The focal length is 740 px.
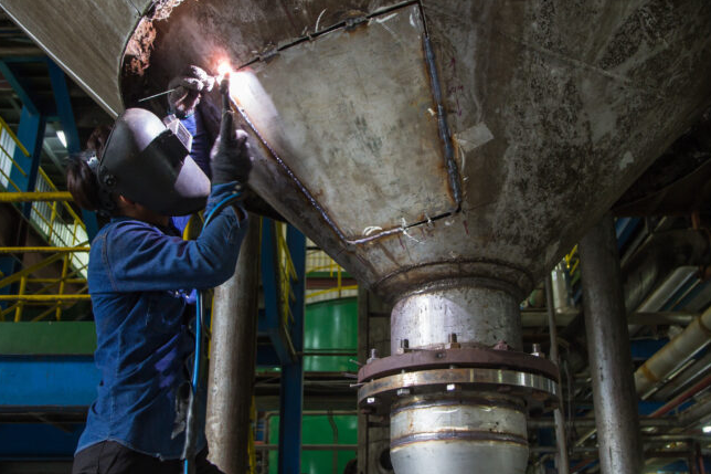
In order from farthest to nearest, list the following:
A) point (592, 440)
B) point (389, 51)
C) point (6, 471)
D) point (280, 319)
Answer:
point (592, 440) > point (6, 471) > point (280, 319) > point (389, 51)

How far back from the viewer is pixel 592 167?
94.0 inches

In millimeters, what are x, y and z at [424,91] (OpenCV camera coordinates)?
(199, -420, 2112)

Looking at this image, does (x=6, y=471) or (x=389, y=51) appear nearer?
(x=389, y=51)

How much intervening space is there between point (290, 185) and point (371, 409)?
0.80 meters

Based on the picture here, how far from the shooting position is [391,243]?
239cm

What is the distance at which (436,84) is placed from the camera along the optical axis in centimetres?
211

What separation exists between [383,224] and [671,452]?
309 inches

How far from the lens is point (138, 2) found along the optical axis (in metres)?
2.12

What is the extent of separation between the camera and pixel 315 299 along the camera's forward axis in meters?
12.0

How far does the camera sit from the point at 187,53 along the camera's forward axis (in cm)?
229

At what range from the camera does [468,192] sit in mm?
2266

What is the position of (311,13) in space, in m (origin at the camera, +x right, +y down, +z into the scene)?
(-0.12, -0.63, 2.07)

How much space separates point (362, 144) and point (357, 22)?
36cm

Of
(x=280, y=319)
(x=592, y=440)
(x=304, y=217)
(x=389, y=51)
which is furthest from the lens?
(x=592, y=440)

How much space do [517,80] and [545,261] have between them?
0.72m

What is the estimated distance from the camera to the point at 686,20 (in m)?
2.18

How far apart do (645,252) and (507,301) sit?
503 centimetres

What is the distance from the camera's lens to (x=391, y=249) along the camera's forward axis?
2397mm

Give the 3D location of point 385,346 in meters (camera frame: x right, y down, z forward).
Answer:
(0.34, 1.22, 8.29)

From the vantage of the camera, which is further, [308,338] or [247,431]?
[308,338]

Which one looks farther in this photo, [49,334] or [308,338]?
[308,338]

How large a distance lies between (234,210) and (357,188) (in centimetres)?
42
